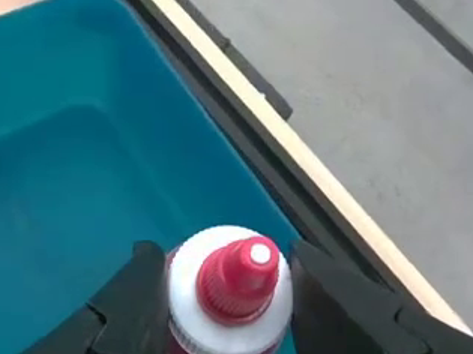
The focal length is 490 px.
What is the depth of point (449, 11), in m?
1.684
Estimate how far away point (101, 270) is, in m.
0.222
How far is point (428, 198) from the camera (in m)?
1.308
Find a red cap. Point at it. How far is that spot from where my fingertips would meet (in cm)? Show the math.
Where the fingertips would meet: at (227, 259), depth: about 10.9 cm
Red cap: at (241, 266), depth: about 8.5 cm
Forward = object depth - fingertip depth = 8.5 - 10.9 = -2.4 cm
Right of the fingertips: about 0.0 cm
Down from the fingertips: about -0.3 cm
Total distance = sqrt(forward^2 + right^2 + down^2) = sqrt((-2.4)^2 + 0.0^2 + (-0.3)^2) = 2.4 cm
